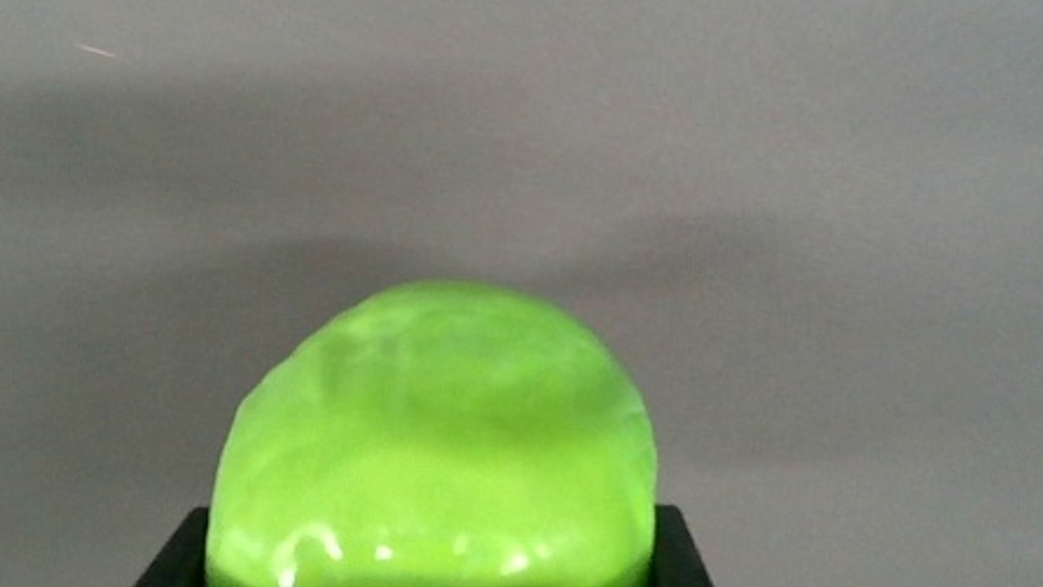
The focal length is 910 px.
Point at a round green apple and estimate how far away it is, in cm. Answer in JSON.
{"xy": [431, 543], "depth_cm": 12.3}
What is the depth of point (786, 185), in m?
0.246
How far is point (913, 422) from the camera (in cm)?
27.5
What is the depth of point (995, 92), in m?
0.237
